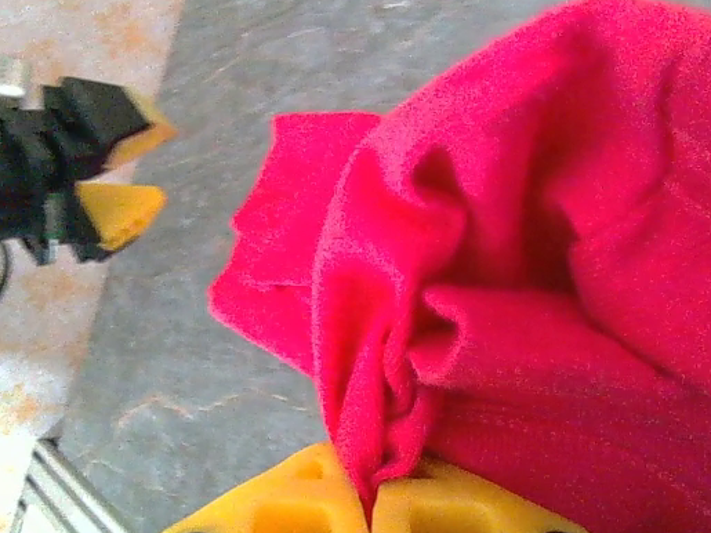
nearer the camera, the spot at pixel (22, 456) or the spot at pixel (362, 75): the spot at pixel (362, 75)
nearer the camera, the spot at pixel (138, 522) or the spot at pixel (351, 343): the spot at pixel (351, 343)
nearer the camera, the spot at pixel (250, 89) or the spot at pixel (381, 442): the spot at pixel (381, 442)
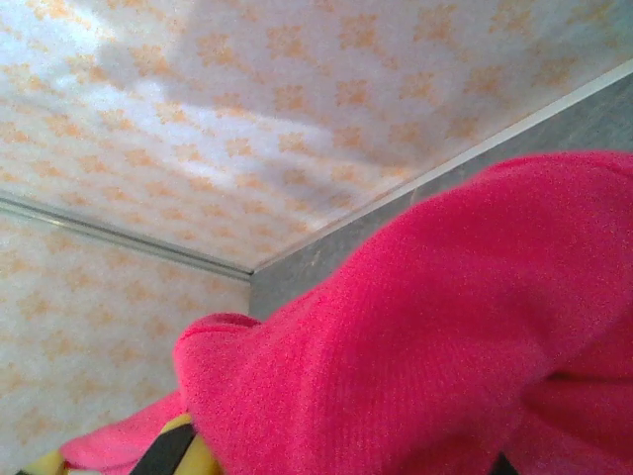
nearer the camera, the spot at pixel (225, 56) or the spot at pixel (78, 232): the spot at pixel (225, 56)
nearer the camera, the spot at pixel (68, 385) or the spot at pixel (595, 133): the spot at pixel (595, 133)
nearer the camera, the spot at pixel (367, 84) or the spot at pixel (6, 246): the spot at pixel (367, 84)
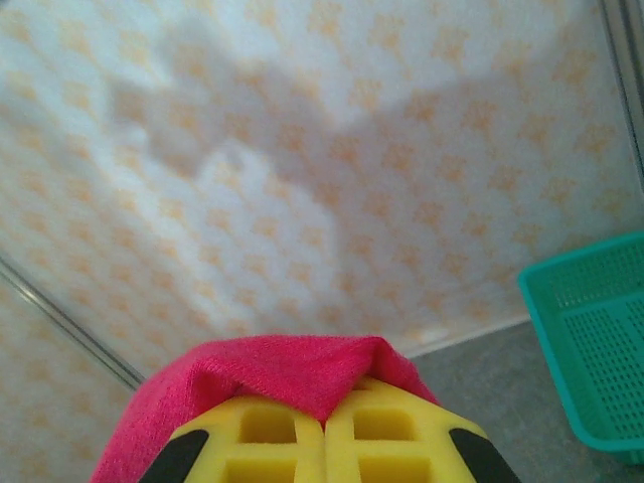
nearer the camera, the spot at pixel (221, 169) or the spot at pixel (199, 447): the spot at pixel (199, 447)
nearer the camera, the spot at pixel (237, 422) or the spot at pixel (93, 454): the spot at pixel (237, 422)
nearer the camera, the spot at pixel (204, 410) or the spot at pixel (274, 252): the spot at pixel (204, 410)
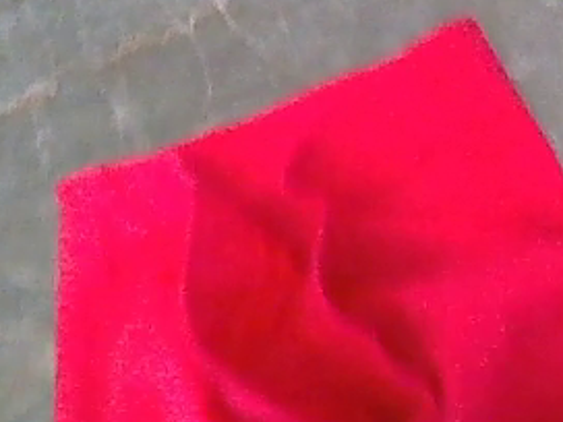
nearer the camera, the spot at pixel (110, 226) or the spot at pixel (373, 319): the spot at pixel (373, 319)
